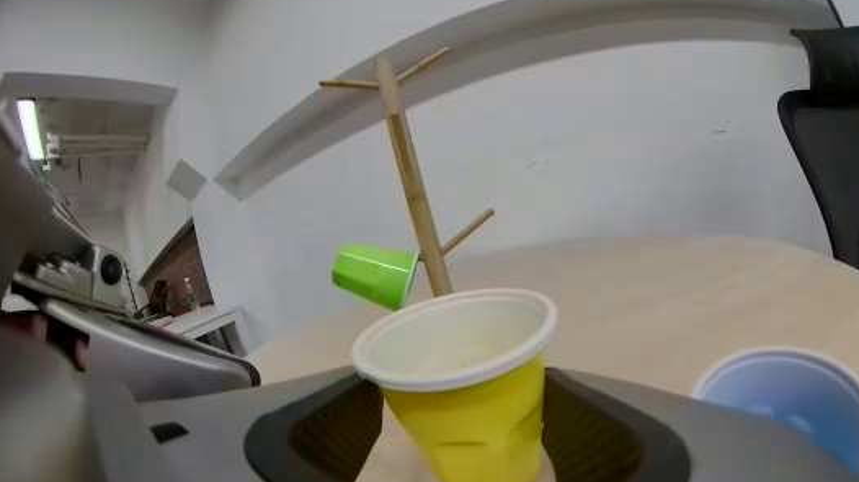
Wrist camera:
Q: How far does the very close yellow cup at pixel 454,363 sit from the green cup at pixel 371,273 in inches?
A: 5.5 inches.
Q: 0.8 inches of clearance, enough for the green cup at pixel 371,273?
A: No.
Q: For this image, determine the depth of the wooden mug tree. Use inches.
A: 8.8 inches.
